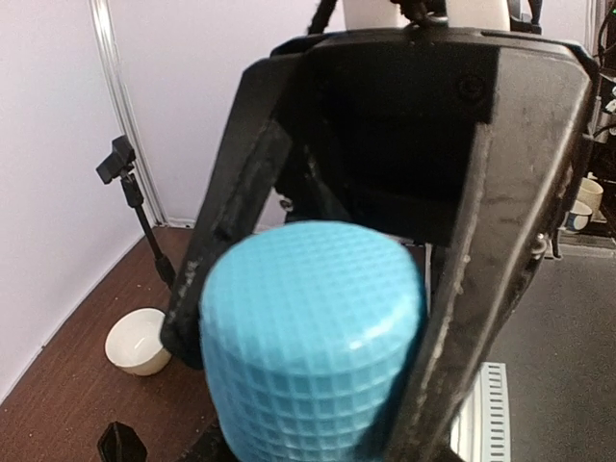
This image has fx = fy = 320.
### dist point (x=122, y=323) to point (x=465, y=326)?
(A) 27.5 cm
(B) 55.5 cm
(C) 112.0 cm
B

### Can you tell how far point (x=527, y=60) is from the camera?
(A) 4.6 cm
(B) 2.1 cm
A

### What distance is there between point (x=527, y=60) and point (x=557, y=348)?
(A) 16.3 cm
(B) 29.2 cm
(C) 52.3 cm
C

